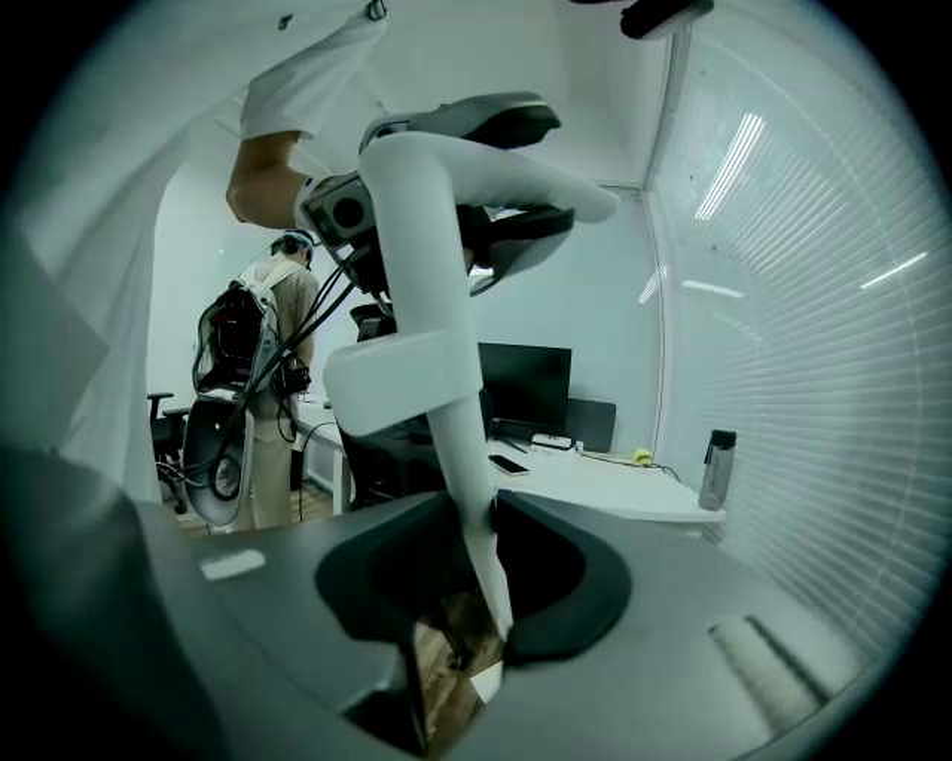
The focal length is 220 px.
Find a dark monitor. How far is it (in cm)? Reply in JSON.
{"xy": [524, 379], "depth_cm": 99.4}
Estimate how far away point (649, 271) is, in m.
0.985
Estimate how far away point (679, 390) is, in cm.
81.1
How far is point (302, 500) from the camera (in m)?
1.235
